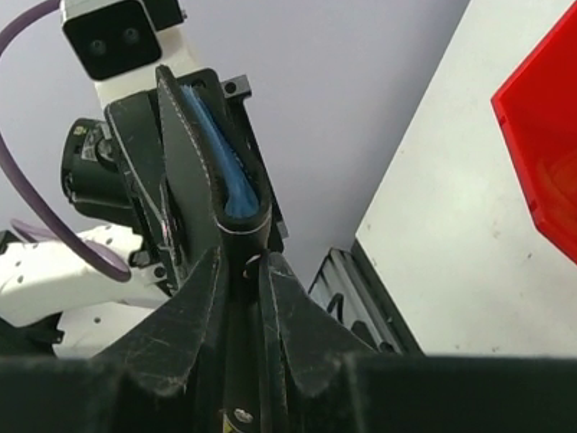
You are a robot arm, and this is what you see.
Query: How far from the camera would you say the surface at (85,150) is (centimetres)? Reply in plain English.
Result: The surface at (85,150) is at a depth of 35.6 centimetres.
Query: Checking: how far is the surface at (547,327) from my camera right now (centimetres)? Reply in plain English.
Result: The camera sees the surface at (547,327) at a depth of 42.7 centimetres.
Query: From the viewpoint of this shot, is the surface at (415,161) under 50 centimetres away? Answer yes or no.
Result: No.
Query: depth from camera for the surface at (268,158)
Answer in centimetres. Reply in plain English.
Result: In this image, the depth of the surface at (268,158) is roughly 82.0 centimetres.
